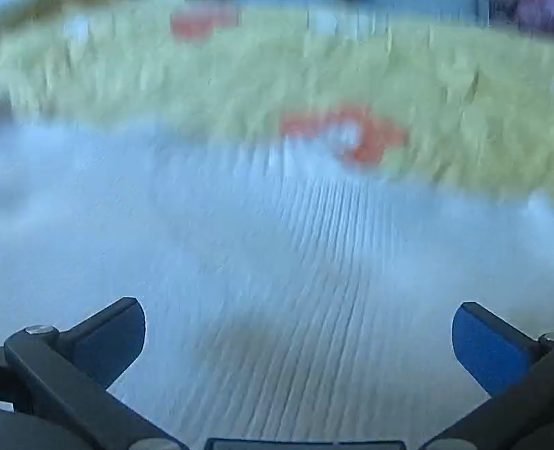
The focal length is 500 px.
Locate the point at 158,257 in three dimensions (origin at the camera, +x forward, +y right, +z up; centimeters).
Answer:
(24.7, -5.9, -1.7)

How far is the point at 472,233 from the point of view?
0.825 feet

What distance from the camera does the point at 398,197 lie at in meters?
0.281

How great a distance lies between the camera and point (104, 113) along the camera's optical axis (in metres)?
0.396

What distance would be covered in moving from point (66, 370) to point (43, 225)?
217 mm

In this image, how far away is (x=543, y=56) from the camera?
52.0 cm

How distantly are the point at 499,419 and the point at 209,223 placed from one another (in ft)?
0.723

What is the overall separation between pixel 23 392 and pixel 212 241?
0.592 ft

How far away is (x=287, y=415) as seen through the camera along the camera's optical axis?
0.178m

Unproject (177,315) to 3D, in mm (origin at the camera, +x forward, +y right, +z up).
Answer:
(218, -44, -40)

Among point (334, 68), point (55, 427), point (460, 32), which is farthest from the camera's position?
point (460, 32)

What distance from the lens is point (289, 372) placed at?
0.194 m

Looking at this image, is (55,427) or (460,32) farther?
(460,32)

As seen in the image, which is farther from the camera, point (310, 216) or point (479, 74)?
point (479, 74)

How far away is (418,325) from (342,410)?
54 mm

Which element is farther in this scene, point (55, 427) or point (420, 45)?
point (420, 45)

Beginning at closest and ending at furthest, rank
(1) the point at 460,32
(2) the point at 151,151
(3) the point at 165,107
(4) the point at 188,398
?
(4) the point at 188,398
(2) the point at 151,151
(3) the point at 165,107
(1) the point at 460,32

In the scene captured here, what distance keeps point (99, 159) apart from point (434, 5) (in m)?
1.580

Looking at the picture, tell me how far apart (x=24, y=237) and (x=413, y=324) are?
0.685ft

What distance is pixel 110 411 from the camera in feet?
0.216

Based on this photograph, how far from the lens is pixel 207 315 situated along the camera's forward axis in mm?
218

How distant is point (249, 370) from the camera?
19.5 cm

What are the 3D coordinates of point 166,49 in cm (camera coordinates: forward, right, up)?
(51.3, -12.1, 18.7)
